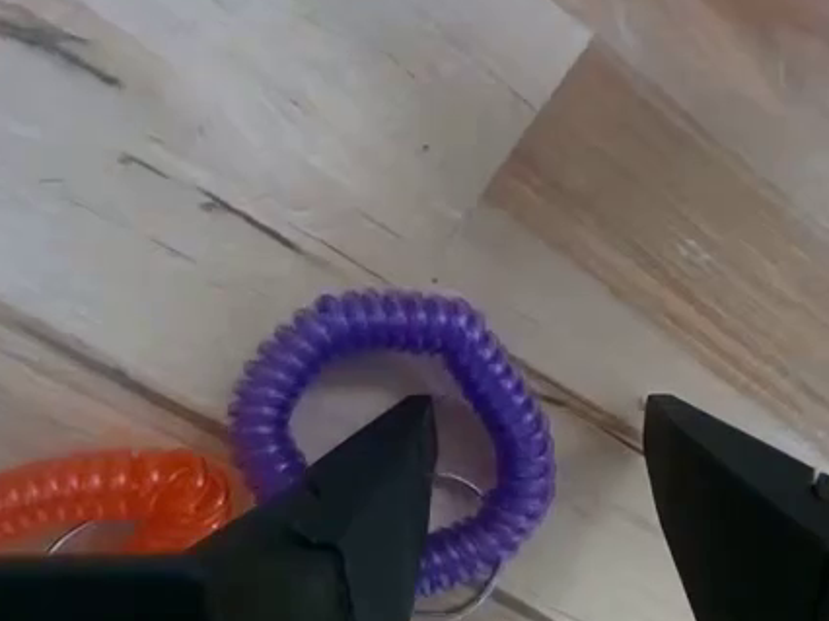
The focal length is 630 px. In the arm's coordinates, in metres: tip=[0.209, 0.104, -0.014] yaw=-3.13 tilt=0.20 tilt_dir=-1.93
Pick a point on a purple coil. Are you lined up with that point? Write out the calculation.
Purple coil: at (427, 326)
Going straight down, the gripper lands at: (551, 415)
Offset right in the picture ≈ -0.021 m
Offset up in the picture ≈ 0.017 m
Picture right, in the arm's axes = (cos(yaw), sin(yaw)) = (cos(-3.13), sin(-3.13)) = (-1.000, -0.012)
Picture up, in the arm's axes = (-sin(yaw), cos(yaw)) = (0.012, -1.000)
Move = offset right * picture right + offset up * picture up = -0.021 * (-1.000, -0.012) + 0.017 * (0.012, -1.000) = (0.021, -0.017) m
Target = tip + move = (0.209, 0.104) + (0.021, -0.017) = (0.230, 0.087) m
Length of the move = sqrt(0.021^2 + (-0.017)^2) = 0.027 m
Lined up (within 0.02 m)? 0.027 >= 0.02, so no
